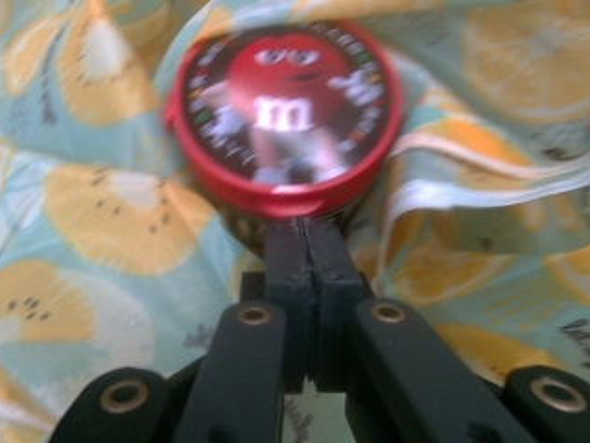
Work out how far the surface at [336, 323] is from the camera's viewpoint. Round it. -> About 0.08m.
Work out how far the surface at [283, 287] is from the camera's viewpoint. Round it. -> About 0.08m.
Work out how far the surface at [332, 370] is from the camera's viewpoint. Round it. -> About 0.08m.
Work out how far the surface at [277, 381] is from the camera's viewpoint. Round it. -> About 0.06m.
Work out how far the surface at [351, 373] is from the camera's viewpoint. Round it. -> About 0.08m.
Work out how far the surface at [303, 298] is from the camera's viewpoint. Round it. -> About 0.08m.
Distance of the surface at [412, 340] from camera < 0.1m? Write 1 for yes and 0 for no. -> 1
